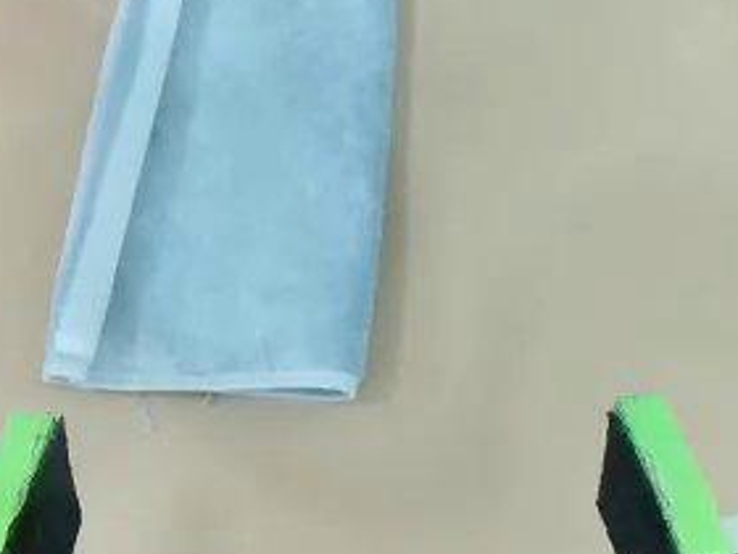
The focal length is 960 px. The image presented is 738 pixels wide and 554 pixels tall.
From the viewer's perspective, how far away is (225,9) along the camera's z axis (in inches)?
20.51

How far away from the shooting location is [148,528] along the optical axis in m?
0.419

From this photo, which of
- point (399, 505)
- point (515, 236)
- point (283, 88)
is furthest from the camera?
point (283, 88)

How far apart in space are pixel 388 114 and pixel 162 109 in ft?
0.400

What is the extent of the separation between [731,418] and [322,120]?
0.253 meters

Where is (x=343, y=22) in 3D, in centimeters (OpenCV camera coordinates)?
(-1.3, -14.0, 51.4)

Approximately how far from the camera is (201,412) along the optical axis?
438 mm

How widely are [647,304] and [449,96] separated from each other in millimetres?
149

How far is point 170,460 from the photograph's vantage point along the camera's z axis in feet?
1.412

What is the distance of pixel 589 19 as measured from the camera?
506 millimetres

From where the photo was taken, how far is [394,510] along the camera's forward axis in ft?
1.370

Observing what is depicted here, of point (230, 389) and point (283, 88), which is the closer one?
point (230, 389)

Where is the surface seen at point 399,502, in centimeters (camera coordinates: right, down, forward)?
(1.4, 10.0, 41.8)

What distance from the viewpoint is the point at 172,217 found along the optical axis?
47.5cm

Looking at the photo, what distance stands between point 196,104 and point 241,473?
198 millimetres

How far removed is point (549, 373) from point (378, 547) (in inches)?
4.37

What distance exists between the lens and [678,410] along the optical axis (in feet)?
1.399

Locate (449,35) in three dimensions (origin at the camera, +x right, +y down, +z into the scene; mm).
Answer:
(44, -130, 507)

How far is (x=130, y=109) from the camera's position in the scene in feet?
1.613

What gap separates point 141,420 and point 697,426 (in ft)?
0.845

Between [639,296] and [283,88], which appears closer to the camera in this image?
[639,296]

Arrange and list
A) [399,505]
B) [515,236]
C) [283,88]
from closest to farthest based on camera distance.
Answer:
[399,505] < [515,236] < [283,88]
